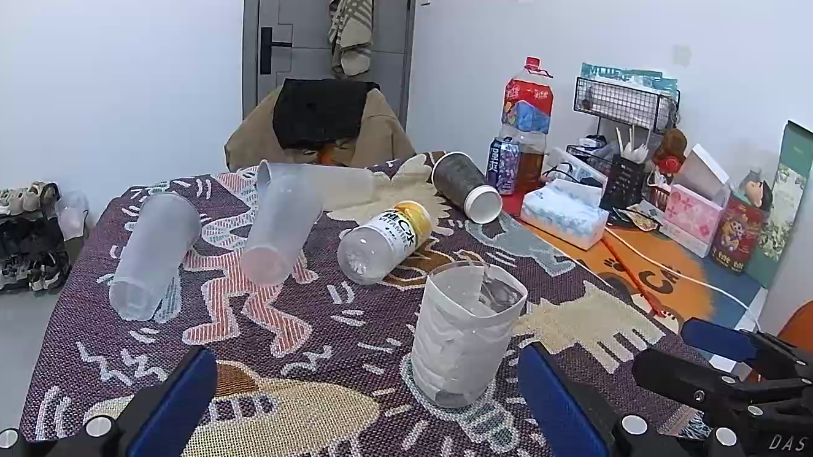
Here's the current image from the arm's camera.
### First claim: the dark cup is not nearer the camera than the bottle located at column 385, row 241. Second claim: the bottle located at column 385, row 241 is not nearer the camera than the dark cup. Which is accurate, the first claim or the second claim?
The first claim

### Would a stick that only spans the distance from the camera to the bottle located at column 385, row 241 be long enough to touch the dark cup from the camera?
No

